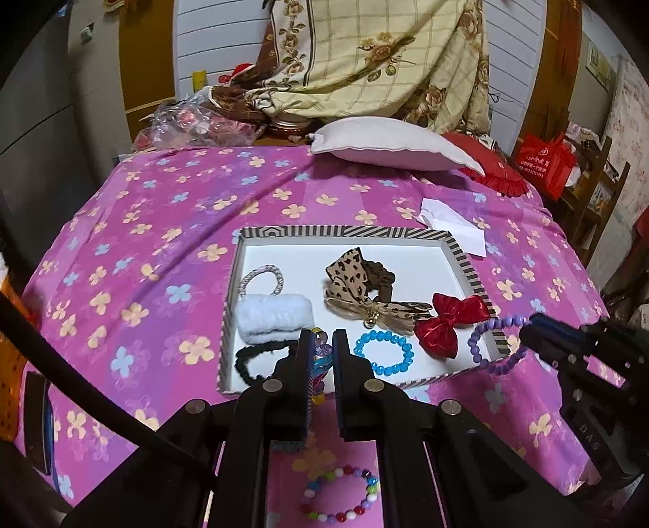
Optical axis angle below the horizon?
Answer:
~47 deg.
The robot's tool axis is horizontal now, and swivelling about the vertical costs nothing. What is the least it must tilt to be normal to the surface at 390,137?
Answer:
~72 deg.
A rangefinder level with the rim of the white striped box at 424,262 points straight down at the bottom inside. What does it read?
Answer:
~3.2 cm.
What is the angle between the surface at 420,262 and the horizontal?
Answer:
~1 deg.
